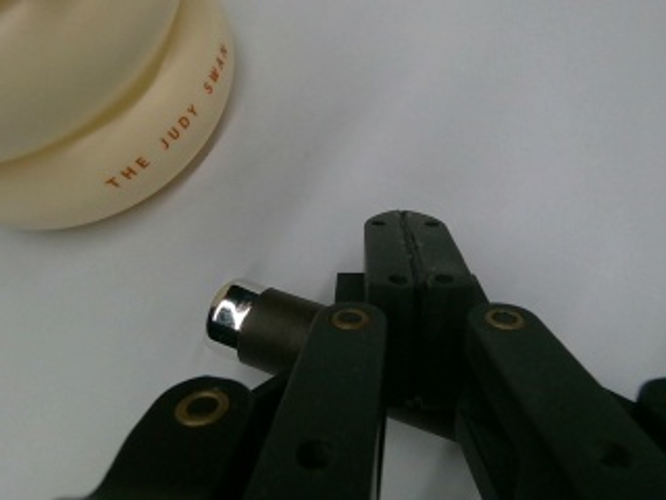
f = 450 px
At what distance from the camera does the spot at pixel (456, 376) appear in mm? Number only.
80
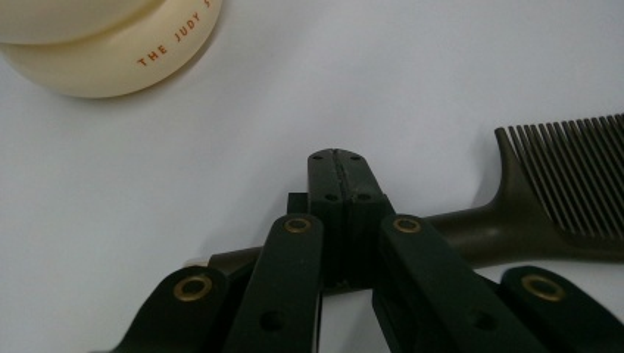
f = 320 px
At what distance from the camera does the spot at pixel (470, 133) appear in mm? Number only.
124
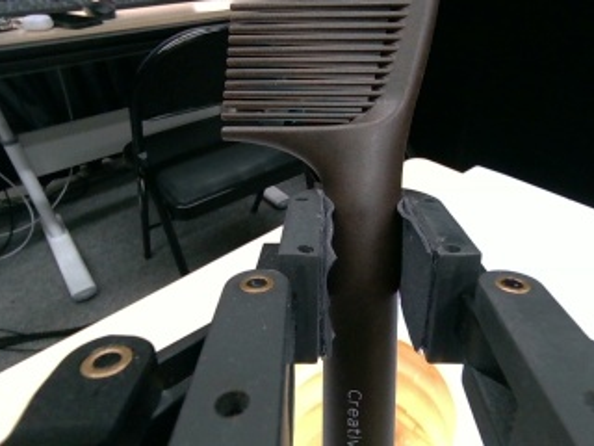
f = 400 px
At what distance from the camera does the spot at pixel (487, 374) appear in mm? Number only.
71
